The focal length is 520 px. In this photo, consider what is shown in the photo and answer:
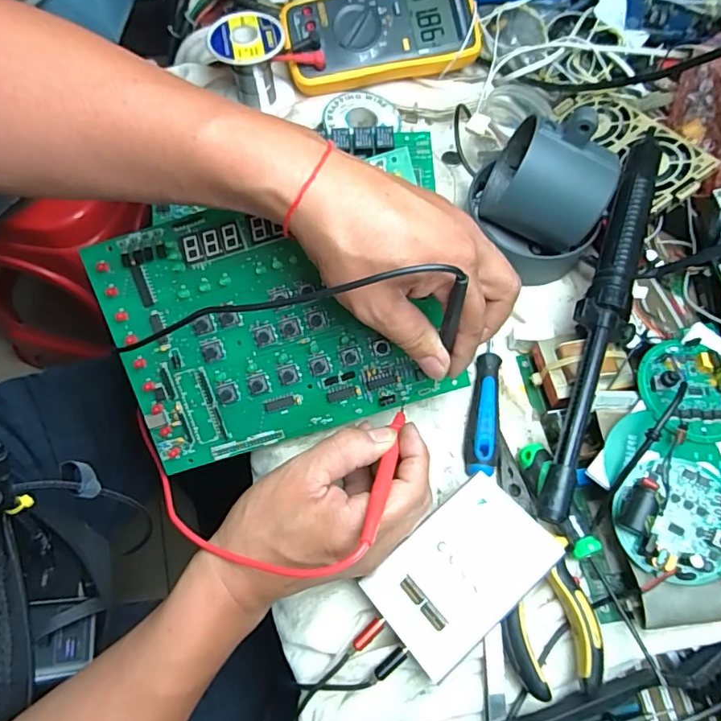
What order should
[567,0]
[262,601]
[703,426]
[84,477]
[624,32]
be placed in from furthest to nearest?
[567,0], [624,32], [84,477], [703,426], [262,601]

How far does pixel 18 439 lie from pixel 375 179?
16.80 inches

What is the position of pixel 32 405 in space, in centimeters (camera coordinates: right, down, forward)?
(-31.6, 4.3, 50.3)

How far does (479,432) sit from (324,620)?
0.16 m

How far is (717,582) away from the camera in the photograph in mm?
304

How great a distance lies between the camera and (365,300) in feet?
0.87

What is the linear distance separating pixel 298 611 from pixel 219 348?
17.5 centimetres

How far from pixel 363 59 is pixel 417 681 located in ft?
1.62

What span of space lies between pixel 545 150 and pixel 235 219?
8.64 inches

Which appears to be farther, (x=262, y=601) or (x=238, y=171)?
(x=262, y=601)

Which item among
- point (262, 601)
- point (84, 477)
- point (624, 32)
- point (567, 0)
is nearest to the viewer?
point (262, 601)

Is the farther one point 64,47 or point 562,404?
point 562,404

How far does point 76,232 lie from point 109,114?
526mm

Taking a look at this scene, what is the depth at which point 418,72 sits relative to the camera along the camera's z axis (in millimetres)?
497

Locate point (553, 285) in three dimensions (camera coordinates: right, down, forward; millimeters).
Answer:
(161, -63, 434)

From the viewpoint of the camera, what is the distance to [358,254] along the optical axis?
25.4 cm

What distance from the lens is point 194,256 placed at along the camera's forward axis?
33.0cm

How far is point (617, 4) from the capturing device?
47.9 cm

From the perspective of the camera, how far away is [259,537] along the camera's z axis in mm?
283

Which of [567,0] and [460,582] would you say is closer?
[460,582]

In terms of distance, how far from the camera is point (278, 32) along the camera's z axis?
17.56 inches

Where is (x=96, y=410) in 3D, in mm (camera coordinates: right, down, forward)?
(-264, 50, 522)

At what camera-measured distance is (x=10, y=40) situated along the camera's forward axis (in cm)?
22.7
